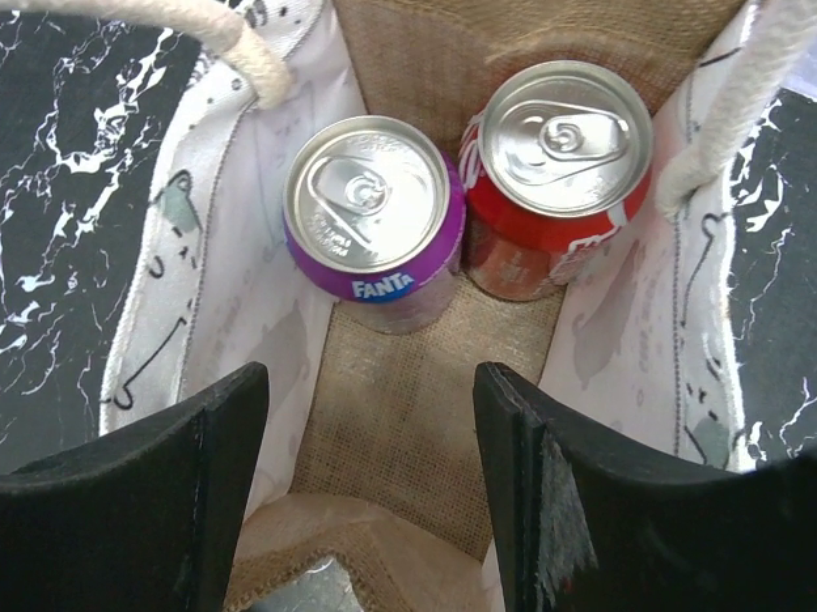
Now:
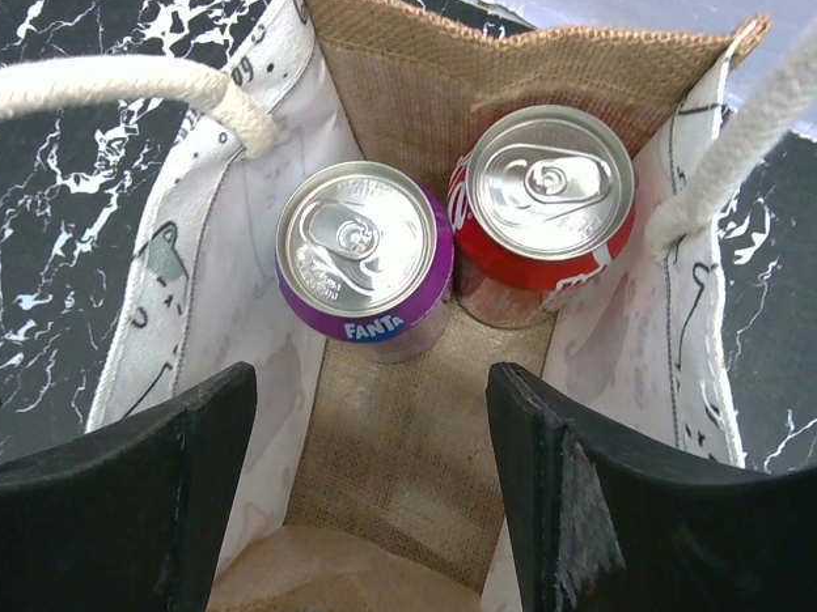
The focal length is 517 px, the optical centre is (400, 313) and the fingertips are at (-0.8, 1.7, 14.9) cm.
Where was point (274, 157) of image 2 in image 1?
[284, 112]
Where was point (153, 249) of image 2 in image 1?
[169, 196]
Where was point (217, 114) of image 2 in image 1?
[232, 57]
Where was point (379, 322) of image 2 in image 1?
[387, 280]
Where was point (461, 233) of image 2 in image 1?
[473, 192]
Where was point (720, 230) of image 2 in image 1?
[732, 198]
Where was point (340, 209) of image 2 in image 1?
[350, 165]
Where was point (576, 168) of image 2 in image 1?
[593, 125]
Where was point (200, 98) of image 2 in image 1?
[217, 38]
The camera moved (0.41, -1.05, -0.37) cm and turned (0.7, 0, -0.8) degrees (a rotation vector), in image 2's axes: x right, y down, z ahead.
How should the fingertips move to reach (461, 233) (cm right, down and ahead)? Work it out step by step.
Same point in image 1: (473, 192)
Lens distortion: small
Corrected for the turn = (473, 192) rotated by (-0.7, 0, 0.8) degrees = (474, 200)
Shift in y = 200 - 233 = -33 px
Pixels from centre = 200 - 313 = -113 px
Depth = (focal length · move down - pixels from centre · move ahead) / shift = (517 · (-1.05) - (-113) · (-0.37)) / (-33) = (-542.85 - 41.81) / (-33) = -584.66 / (-33) = 17.7 cm
Right of the camera = (x - centre x) · depth / focal length = (461 - 400) · 17.7 / 517 = 2.1 cm
Down from the camera = (y - centre y) · depth / focal length = (233 - 313) · 17.7 / 517 = -2.7 cm
From the fingertips = (right, down, depth) - fingertips = (2.1, -2.7, 17.7) - (-0.8, 1.7, 14.9) = (2.9, -4.4, 2.8) cm
If I closed now, would that point be between the fingertips? no
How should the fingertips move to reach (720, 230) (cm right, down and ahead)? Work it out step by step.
Same point in image 1: (732, 198)
Lens distortion: small
Corrected for the turn = (732, 198) rotated by (-0.7, 0, 0.8) degrees = (733, 209)
Shift in y = 209 - 230 = -21 px
Pixels from centre = 209 - 313 = -104 px
Depth = (focal length · move down - pixels from centre · move ahead) / shift = (517 · (-1.05) - (-104) · (-0.37)) / (-21) = (-542.85 - 38.48) / (-21) = -581.33 / (-21) = 27.7 cm
Right of the camera ≈ 17.4 cm
Down from the camera ≈ -4.5 cm
From the fingertips = (right, down, depth) - fingertips = (17.4, -4.5, 27.7) - (-0.8, 1.7, 14.9) = (18.2, -6.2, 12.8) cm
If I closed now, would that point be between the fingertips? no
